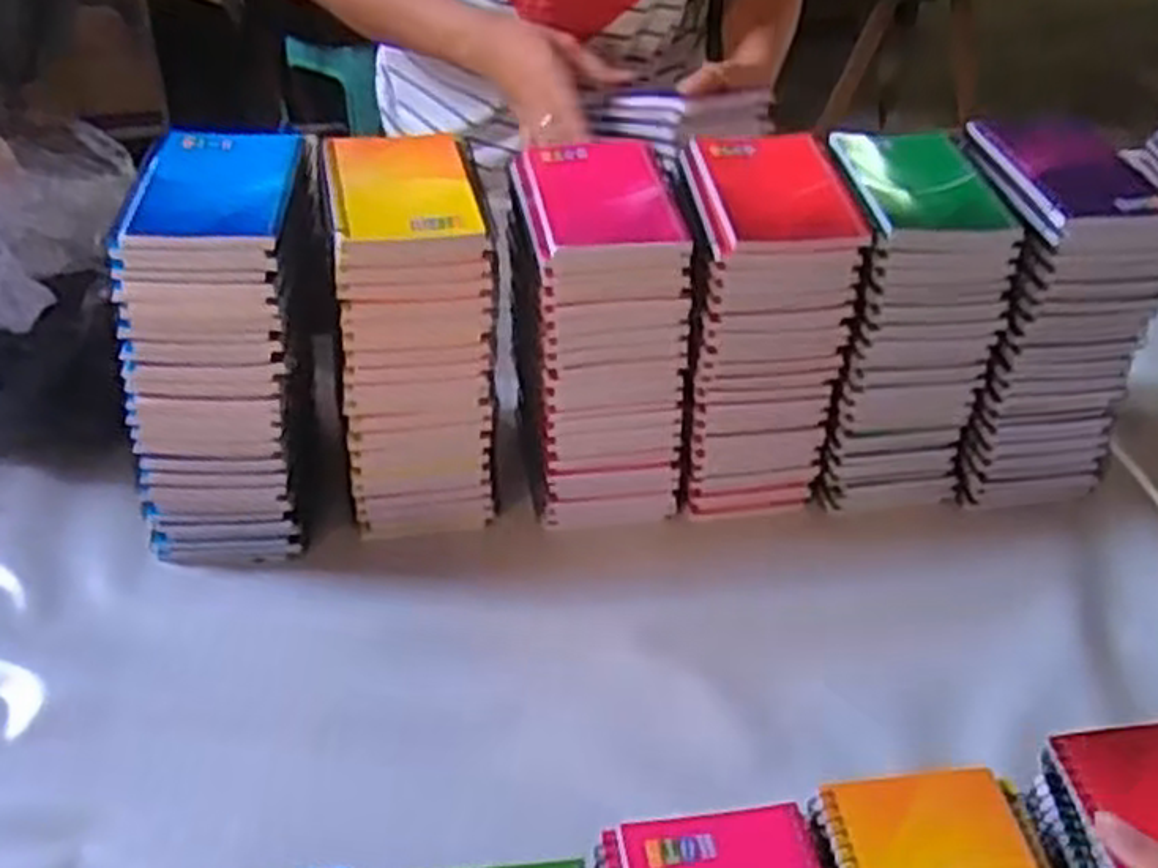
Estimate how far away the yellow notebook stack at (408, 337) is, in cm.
71.6
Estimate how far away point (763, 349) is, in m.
0.697
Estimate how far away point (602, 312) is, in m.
0.688
